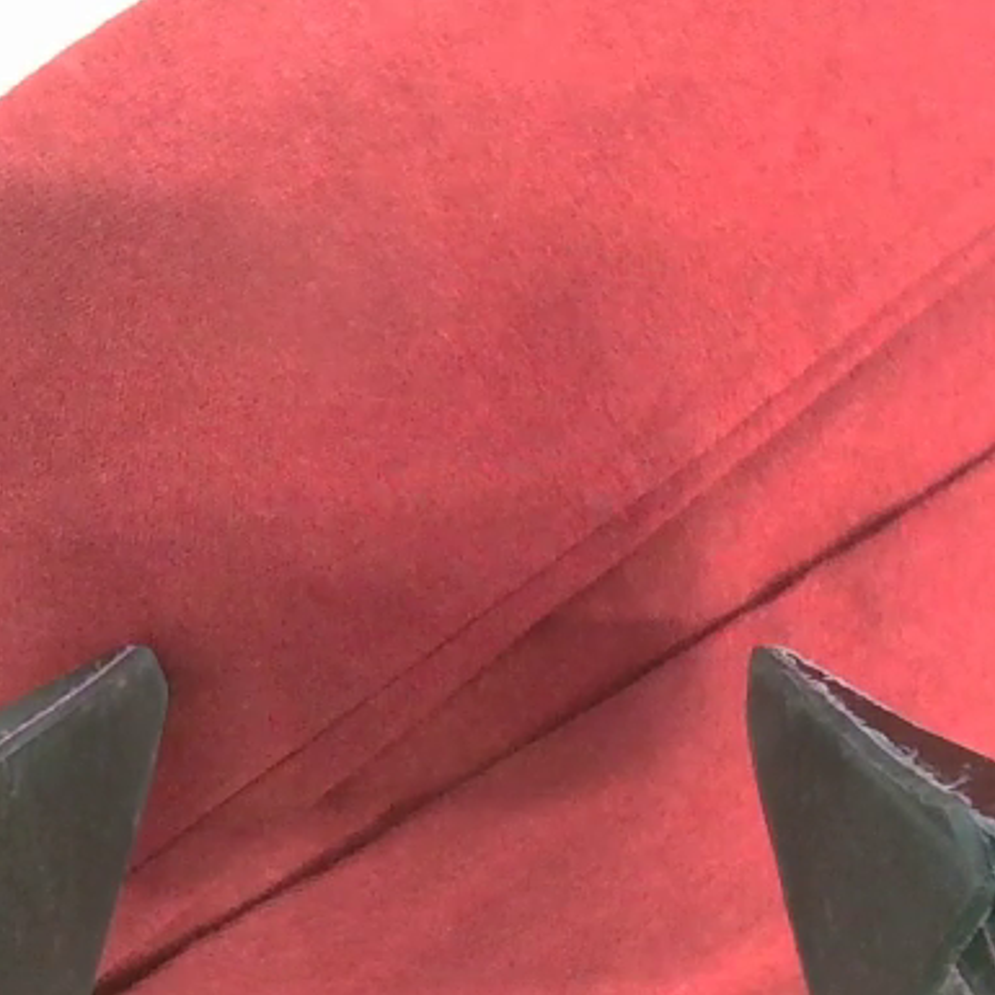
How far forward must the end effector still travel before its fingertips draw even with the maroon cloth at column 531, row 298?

Estimated 0.041 metres.

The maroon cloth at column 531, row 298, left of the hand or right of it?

Should be right.

